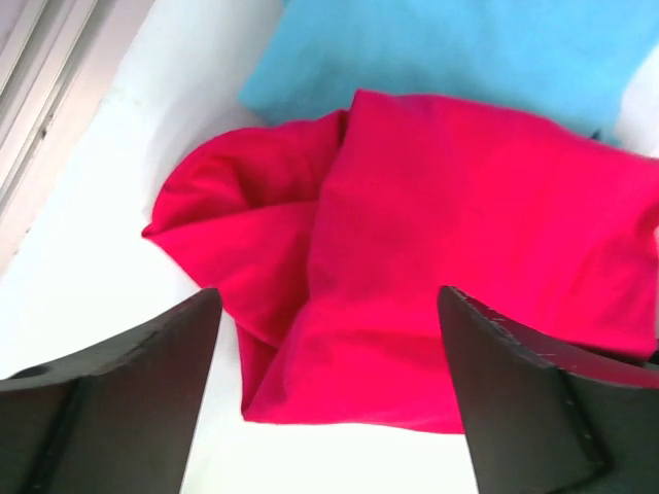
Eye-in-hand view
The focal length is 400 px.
Camera distance of the red cloth at <331, 225> in cm? Reply in plain English.
Answer: The z-distance from the camera to the red cloth at <331, 225> is 19.7 cm.
how much left or right till im lined up with the red cloth at <331, 225>
Give it in cm. Reply in plain English.
Answer: The lateral move that lines the hand up with the red cloth at <331, 225> is 0.1 cm to the right.
